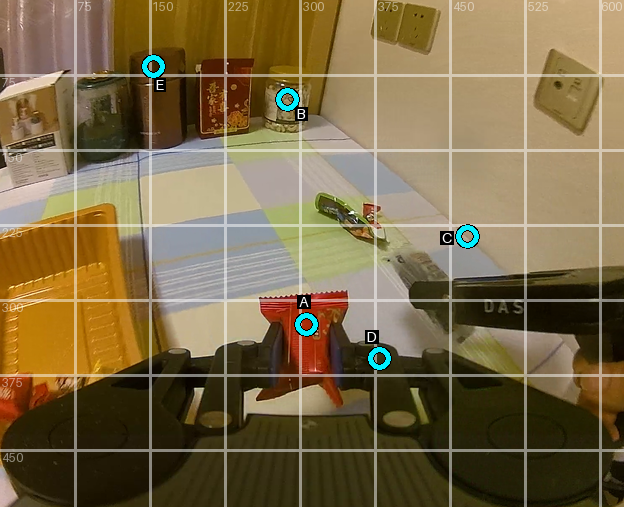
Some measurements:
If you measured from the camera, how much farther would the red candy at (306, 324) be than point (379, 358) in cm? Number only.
6.2
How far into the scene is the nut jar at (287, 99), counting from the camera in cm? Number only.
60.3
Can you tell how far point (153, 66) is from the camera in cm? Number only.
43.4
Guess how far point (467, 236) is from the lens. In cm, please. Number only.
47.9
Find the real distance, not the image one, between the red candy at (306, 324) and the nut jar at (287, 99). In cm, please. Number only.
57.7
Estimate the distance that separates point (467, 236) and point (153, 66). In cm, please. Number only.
62.0
